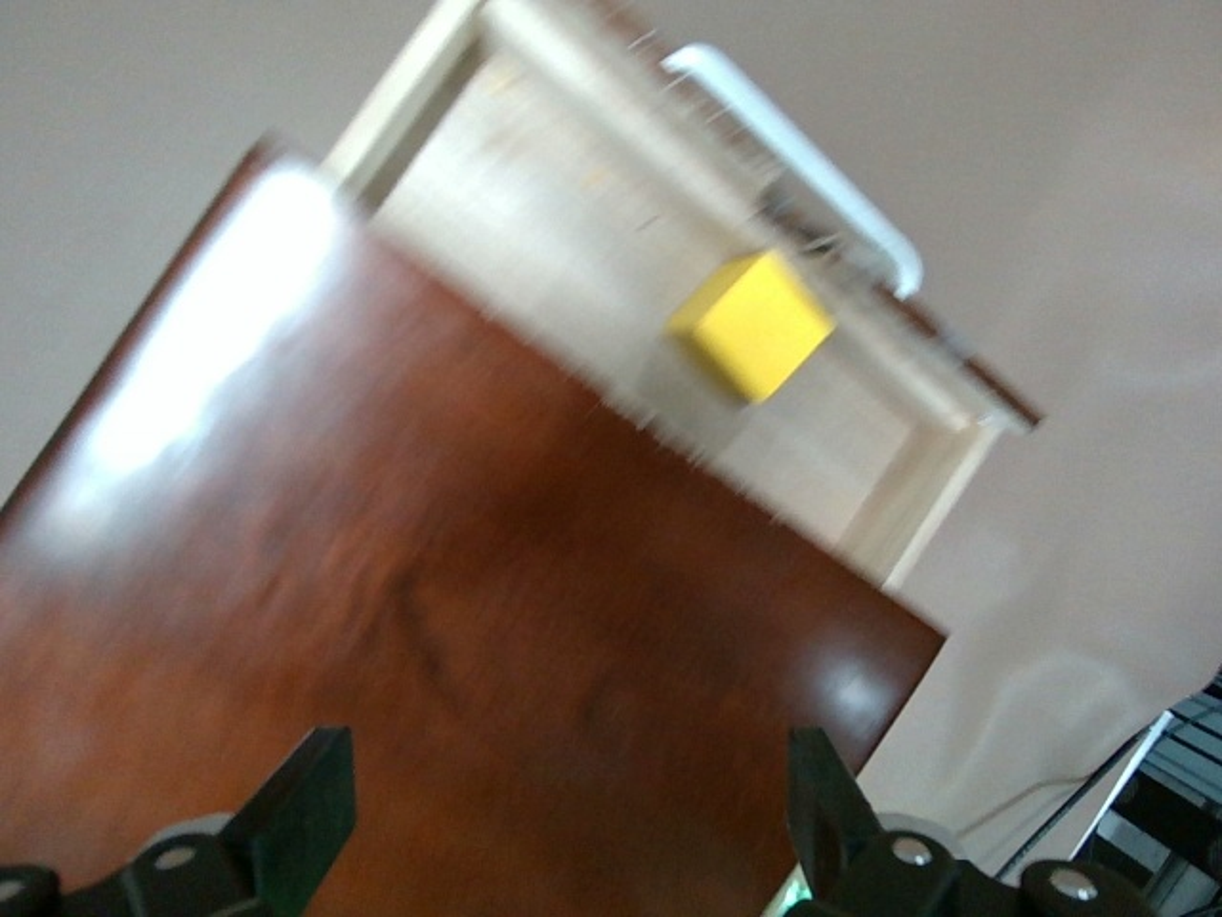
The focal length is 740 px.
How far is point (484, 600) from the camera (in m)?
0.28
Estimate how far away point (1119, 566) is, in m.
0.65
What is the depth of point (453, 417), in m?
0.26
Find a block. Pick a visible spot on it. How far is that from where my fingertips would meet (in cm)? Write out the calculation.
Where the fingertips would meet: pixel (570, 746), depth ≈ 16.4 cm
Block: pixel (753, 327), depth ≈ 36.0 cm
Forward = object depth − fingertip depth = 36.0 − 16.4 = 19.6 cm
Right of the fingertips ≈ 7.7 cm
Down from the fingertips ≈ -13.0 cm
Straight-line distance = √(forward² + right² + down²) = √(19.6² + 7.7² + (-13.0)²) = 24.7 cm
